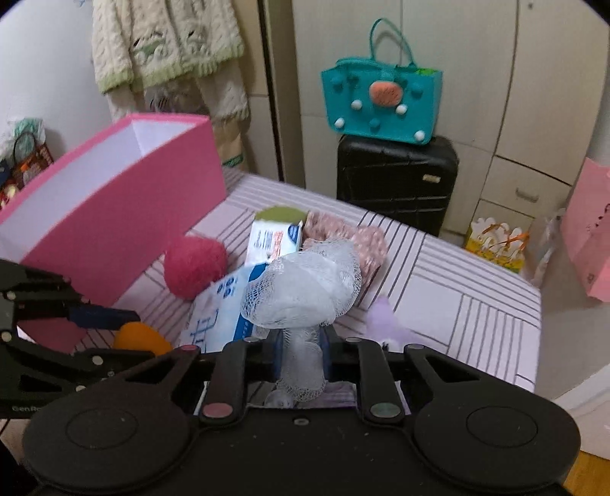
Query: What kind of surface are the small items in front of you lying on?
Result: They are on a table with a white and dark striped pattern.
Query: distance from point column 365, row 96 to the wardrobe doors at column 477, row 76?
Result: 0.366m
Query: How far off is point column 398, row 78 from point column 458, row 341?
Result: 0.618m
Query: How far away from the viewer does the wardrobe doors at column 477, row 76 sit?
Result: 0.564m
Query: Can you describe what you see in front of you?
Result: A gripper is holding a white mesh bath puff above a striped table, with a pink fuzzy ball, a blue and white packet and other small items around it. An open pink box stands on the left, and another robot arm or gripper reaches in from the left edge. Behind the table are pale cabinets, a black case with a teal bag on top, and a knitted garment hanging up.
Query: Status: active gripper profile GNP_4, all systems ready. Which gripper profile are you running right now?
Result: I am running gripper profile GNP_4.
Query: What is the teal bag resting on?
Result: A black case
